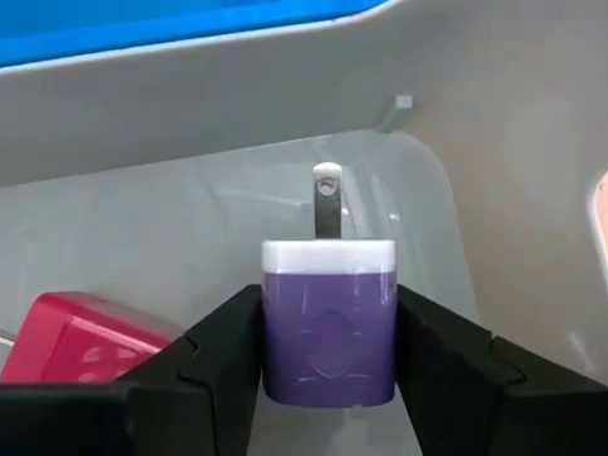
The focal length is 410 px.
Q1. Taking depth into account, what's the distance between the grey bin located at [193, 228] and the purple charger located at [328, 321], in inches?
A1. About 2in

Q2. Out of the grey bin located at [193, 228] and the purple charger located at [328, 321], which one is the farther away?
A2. The grey bin

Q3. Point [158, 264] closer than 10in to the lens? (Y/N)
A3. Y

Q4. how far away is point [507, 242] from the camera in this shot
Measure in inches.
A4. About 4in

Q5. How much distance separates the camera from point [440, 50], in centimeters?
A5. About 9cm

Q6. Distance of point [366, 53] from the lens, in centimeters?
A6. About 9cm

